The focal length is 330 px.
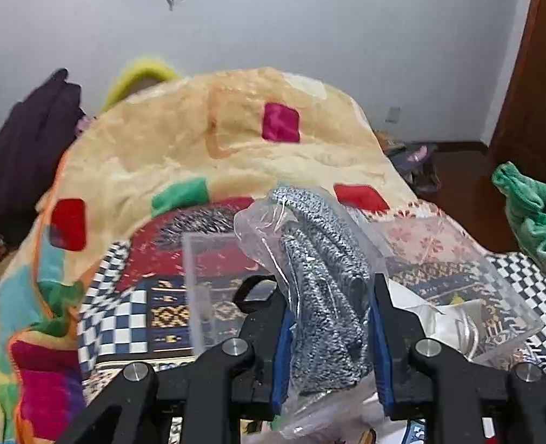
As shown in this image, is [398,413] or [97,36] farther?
[97,36]

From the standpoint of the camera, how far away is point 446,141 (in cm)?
196.1

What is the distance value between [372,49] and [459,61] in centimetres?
62.6

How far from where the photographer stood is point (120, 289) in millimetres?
322

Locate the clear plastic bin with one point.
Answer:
(204,284)

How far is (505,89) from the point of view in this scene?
1705mm

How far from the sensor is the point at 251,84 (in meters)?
0.683

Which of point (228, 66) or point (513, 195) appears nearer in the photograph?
point (513, 195)

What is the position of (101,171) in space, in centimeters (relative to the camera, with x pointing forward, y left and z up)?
(56.9, 33.1, 8.8)

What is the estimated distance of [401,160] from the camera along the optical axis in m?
1.383

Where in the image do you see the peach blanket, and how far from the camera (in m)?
(236, 144), 0.637 m

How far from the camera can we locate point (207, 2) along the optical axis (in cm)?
114.8

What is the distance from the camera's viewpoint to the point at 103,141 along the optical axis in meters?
0.615

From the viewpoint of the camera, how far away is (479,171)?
182.8cm

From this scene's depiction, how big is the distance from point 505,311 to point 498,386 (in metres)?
0.226

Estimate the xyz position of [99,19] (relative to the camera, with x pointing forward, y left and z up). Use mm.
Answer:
(1058, 771, 800)

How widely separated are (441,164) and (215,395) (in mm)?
2094

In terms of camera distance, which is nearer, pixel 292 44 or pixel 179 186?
pixel 179 186

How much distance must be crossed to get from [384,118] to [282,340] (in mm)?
1864
